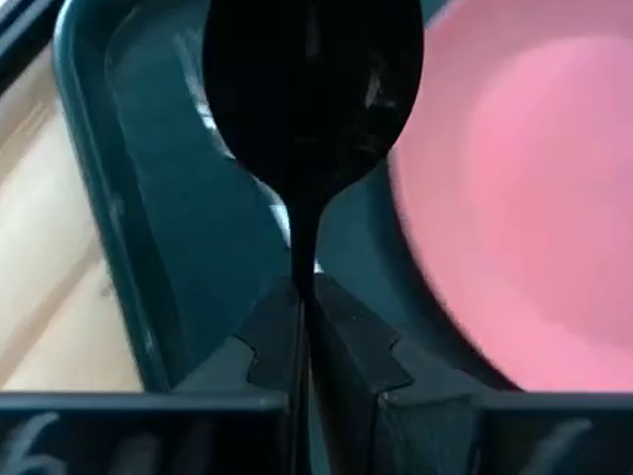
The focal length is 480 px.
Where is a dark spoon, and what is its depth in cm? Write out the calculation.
Position in the image: (314, 66)
Edges: (214, 123), (405, 123)
Apparent span = 405 - 214 = 191 px
Real span ≈ 3.7 cm
Distance from the camera = focal length · real span / apparent span = 480 · 3.7 / 191 = 9.3 cm
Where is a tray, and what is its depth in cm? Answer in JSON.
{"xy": [129, 167], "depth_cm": 23.0}
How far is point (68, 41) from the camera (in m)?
0.224
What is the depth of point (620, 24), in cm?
26.4
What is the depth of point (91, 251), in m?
0.225
